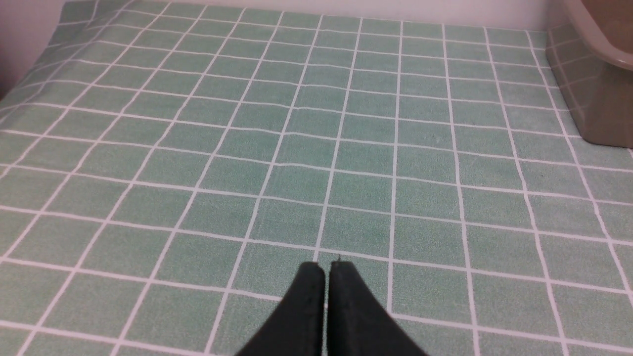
Question: how much further back is the surface at column 3, row 25 compared to the surface at column 503, row 301
Answer in cm. Leave out the unit.
Answer: 34.9

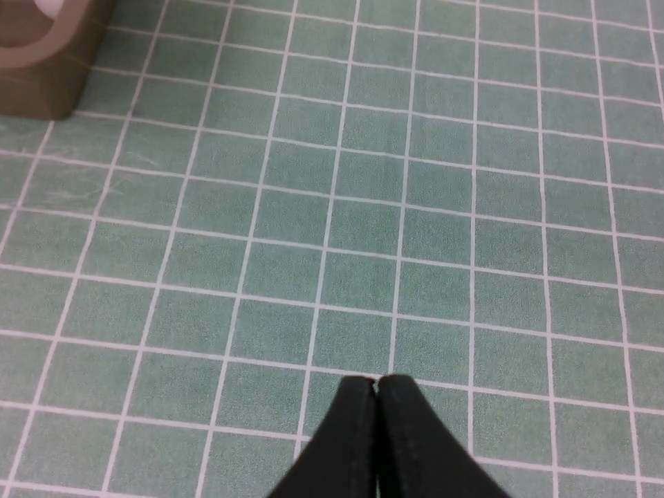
Question: how much further back is the surface at column 321, row 131 compared to the surface at column 20, row 287
Answer in cm. Leave out the unit.
Answer: 6.5

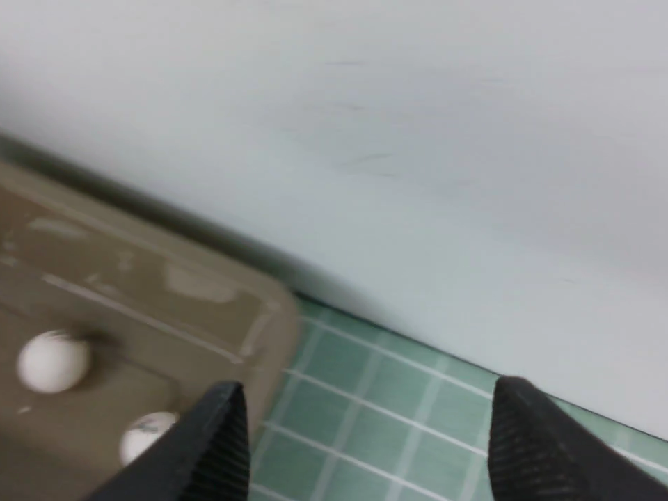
Question: how much further back is the surface at column 579, row 395 compared to the surface at column 665, row 229
Answer in cm. Leave out the unit.
Answer: 18.6

